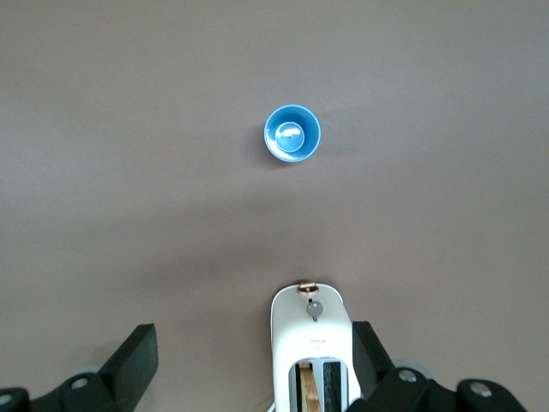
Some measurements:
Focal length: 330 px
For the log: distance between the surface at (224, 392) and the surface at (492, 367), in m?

About 0.548 metres

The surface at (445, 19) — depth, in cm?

About 55.3 centimetres

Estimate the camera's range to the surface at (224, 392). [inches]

About 26.8 inches

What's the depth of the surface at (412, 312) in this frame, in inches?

About 25.4 inches

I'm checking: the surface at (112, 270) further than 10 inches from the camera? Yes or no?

Yes

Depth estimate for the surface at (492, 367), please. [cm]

About 66.3 centimetres

